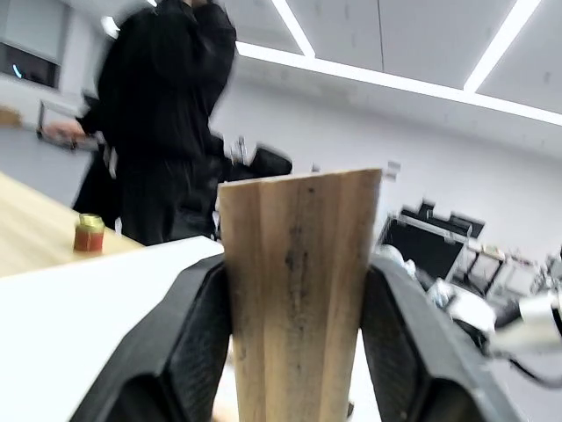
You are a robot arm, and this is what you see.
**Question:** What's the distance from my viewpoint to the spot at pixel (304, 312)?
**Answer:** The spot at pixel (304, 312) has a depth from the camera of 7.8 cm.

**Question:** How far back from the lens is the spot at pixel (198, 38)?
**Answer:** The distance from the camera to the spot at pixel (198, 38) is 86.6 cm.

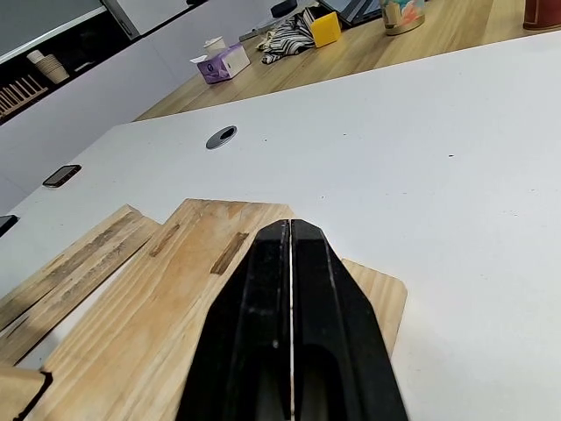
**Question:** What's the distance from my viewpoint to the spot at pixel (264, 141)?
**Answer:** The spot at pixel (264, 141) has a depth from the camera of 36.5 cm.

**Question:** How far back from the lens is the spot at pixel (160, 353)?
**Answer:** The distance from the camera to the spot at pixel (160, 353) is 17.1 cm.

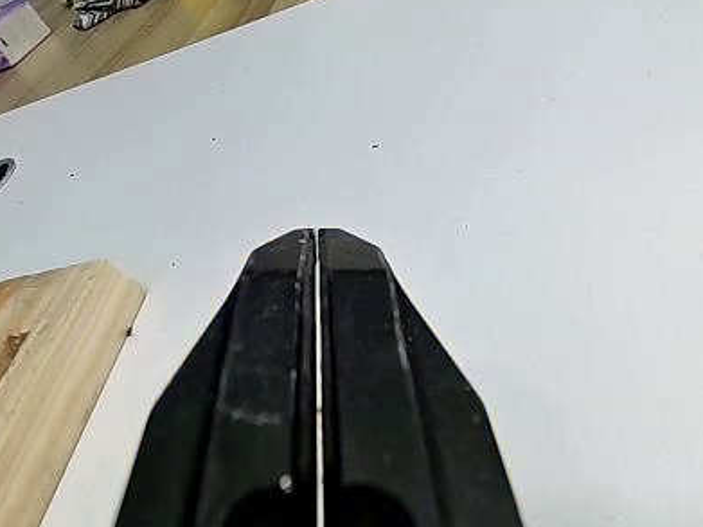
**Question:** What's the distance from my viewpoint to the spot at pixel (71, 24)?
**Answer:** The spot at pixel (71, 24) has a depth from the camera of 77.9 cm.

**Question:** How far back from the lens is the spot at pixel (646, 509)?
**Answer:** The distance from the camera to the spot at pixel (646, 509) is 11.9 cm.

